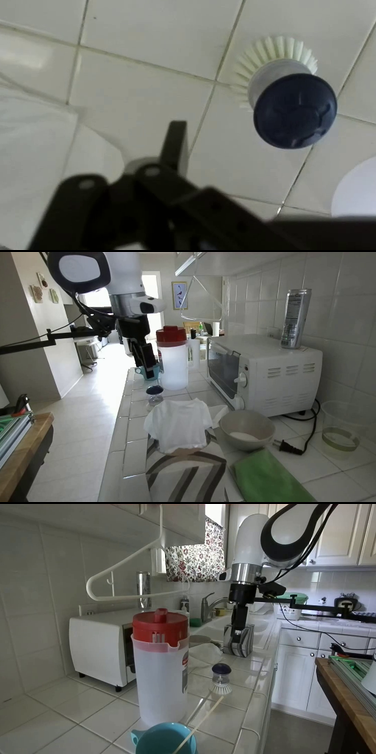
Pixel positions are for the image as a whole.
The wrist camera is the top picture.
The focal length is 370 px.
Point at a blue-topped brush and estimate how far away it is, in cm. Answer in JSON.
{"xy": [287, 96], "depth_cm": 23.9}
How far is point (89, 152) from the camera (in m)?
0.319
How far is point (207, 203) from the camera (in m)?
0.092
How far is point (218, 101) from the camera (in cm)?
31.9
